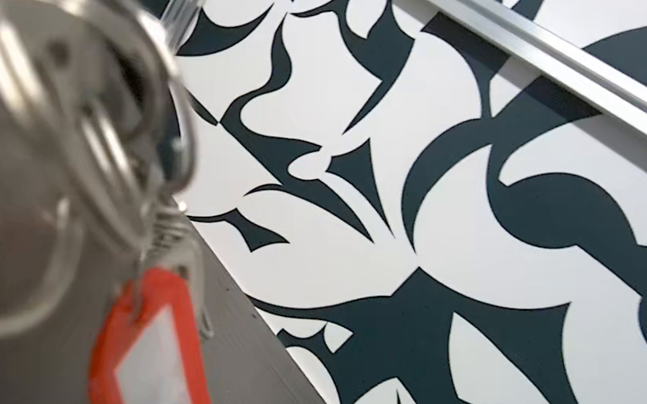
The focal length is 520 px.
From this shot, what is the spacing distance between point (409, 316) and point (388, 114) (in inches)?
8.66

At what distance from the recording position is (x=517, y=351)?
1.944 feet

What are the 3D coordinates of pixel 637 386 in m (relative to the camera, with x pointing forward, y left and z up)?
(0.553, -0.260, -0.152)

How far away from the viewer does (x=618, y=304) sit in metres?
0.562

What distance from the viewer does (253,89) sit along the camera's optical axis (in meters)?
0.742

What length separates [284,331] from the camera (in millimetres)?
700

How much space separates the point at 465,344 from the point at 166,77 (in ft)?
1.948

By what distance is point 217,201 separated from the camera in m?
0.756

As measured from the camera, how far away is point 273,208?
719 mm

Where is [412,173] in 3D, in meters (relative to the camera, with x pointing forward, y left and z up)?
(0.644, -0.092, 0.029)

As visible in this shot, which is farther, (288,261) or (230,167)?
(230,167)

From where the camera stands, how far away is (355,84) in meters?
0.676

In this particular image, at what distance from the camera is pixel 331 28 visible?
691 millimetres

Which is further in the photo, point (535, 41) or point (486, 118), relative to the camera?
point (486, 118)

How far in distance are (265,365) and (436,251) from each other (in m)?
0.224

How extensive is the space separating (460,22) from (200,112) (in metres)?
0.372

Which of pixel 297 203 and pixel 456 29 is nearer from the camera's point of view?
pixel 456 29

